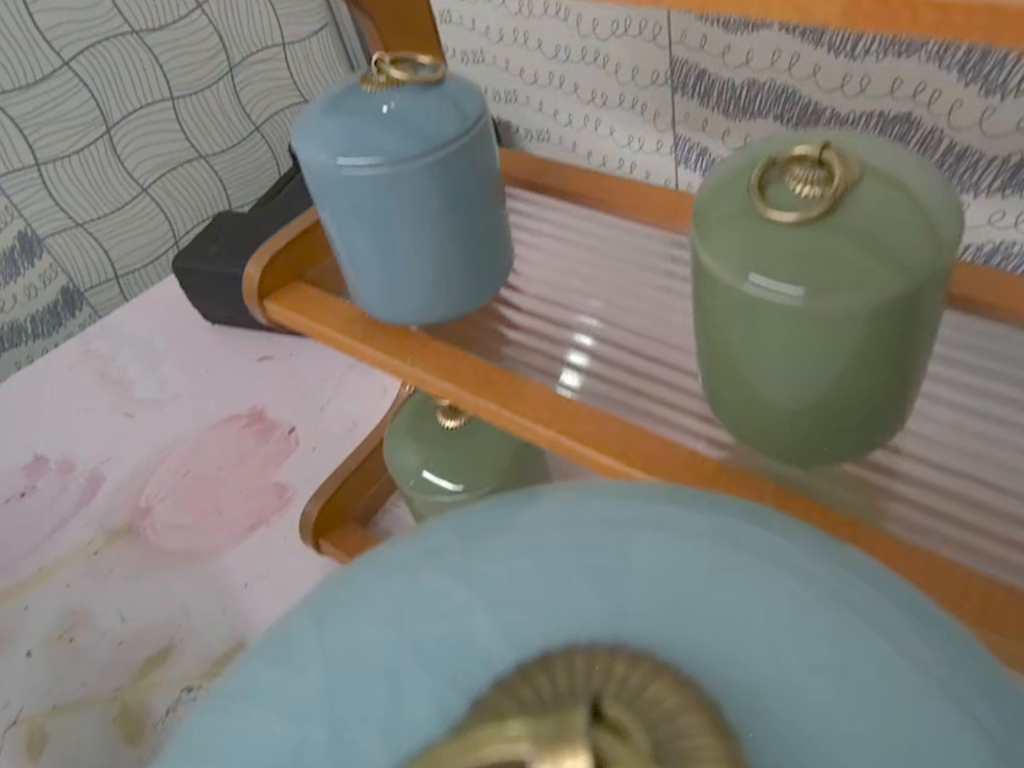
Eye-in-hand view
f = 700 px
What gripper opening do I need for the blue canister located at (396,143)?
Answer:
72 millimetres
How far should the jaws open to grab the olive canister located at (826,217)?
Answer:
69 millimetres
Need depth of the olive canister located at (826,217) from the camera.
Answer:
181 millimetres
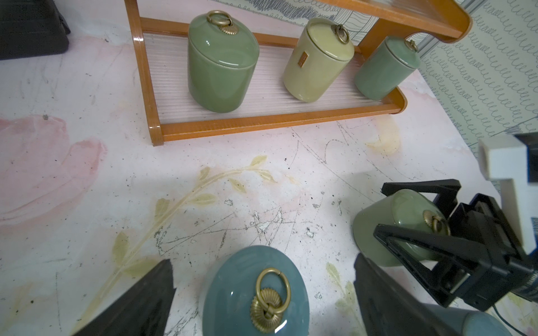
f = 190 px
What gripper opening do I need for the green canister located at (395,60)?
Answer:
74 millimetres
Need depth of the blue canister located at (253,296) from the camera.
Answer:
117 millimetres
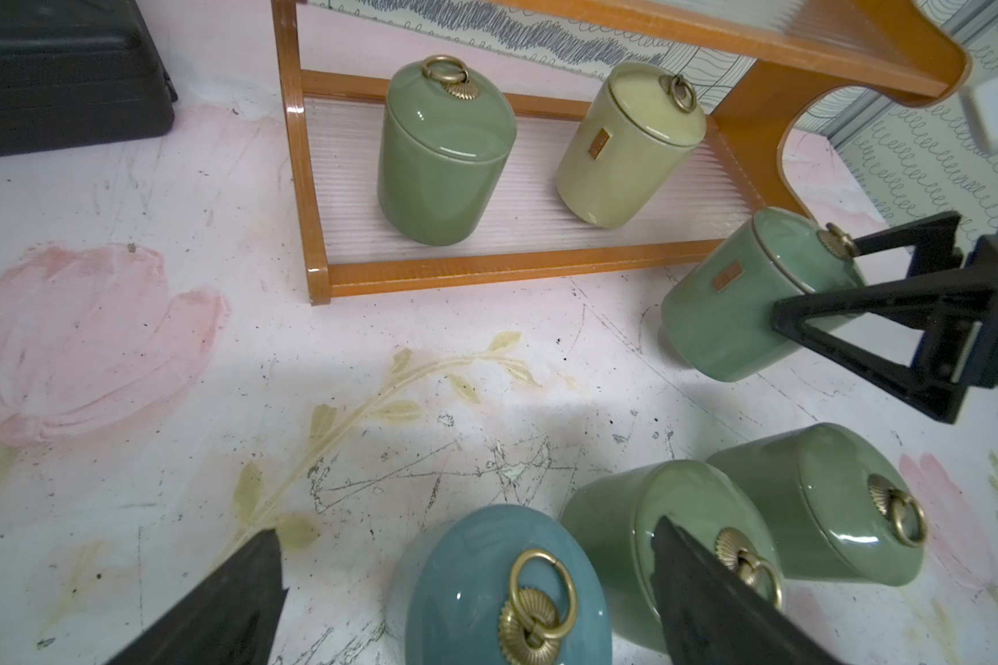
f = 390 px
Need depth of the sage-green tea canister located at (449,120) from the camera.
Answer:
200 millimetres
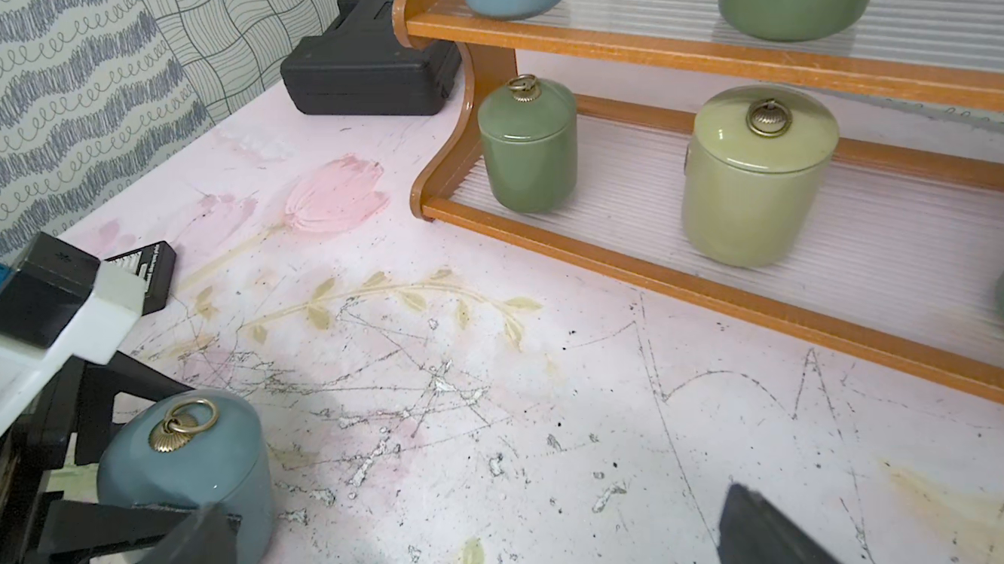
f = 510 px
Need depth of the green canister located at (528,111) from the camera.
Answer:
368 millimetres
